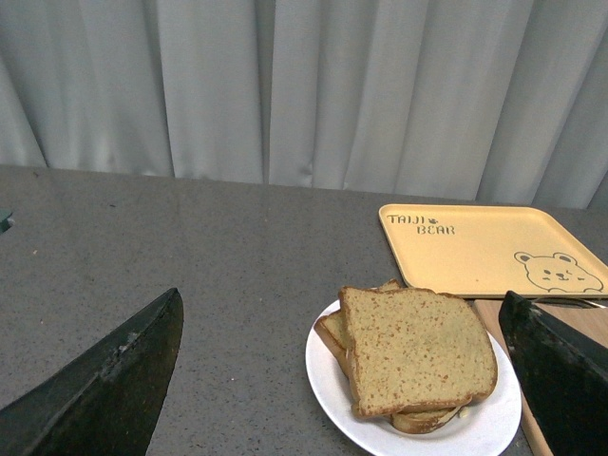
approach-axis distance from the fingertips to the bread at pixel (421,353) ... 16.1 cm
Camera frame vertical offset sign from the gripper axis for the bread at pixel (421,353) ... down
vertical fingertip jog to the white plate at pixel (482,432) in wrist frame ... down: 23.8 cm
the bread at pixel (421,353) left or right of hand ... right
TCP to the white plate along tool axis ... 11.2 cm
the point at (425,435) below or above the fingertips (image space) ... below
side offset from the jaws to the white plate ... right: 14.1 cm
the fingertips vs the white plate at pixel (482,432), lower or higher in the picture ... higher
